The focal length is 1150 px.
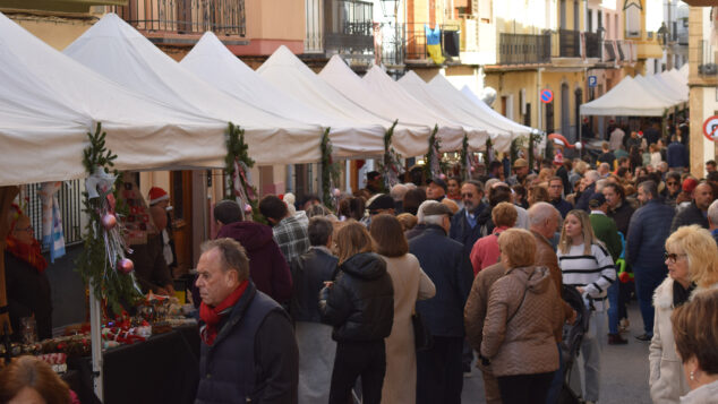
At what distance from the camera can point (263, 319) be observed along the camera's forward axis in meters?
4.91

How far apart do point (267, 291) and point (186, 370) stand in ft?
2.84

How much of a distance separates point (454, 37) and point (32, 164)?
24.8 metres

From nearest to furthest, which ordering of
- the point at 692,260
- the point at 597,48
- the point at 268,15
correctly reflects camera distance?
the point at 692,260, the point at 268,15, the point at 597,48

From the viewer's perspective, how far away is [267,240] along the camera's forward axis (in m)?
7.58

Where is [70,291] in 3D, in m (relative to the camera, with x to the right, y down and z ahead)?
(-3.25, 1.01, 13.01)

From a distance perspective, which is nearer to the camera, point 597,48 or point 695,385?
point 695,385

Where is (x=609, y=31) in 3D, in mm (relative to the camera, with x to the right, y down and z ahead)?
(11466, -7817, 52781)

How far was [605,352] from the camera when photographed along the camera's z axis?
11.1 meters

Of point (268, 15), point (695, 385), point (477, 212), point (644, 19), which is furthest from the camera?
point (644, 19)

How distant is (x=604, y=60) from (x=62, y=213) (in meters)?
38.8

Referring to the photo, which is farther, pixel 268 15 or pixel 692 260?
pixel 268 15

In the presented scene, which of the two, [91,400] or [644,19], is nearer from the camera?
[91,400]

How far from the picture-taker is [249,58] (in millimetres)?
19969

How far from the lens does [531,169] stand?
851 inches

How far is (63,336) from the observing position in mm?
7566

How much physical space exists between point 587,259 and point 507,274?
94.2 inches

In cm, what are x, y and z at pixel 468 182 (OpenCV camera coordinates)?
(105, -18, 1109)

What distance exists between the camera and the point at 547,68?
41938mm

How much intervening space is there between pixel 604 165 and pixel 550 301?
1119 cm

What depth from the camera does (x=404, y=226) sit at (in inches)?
365

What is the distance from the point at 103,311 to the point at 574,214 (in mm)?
3710

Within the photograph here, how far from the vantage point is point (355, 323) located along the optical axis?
6941mm
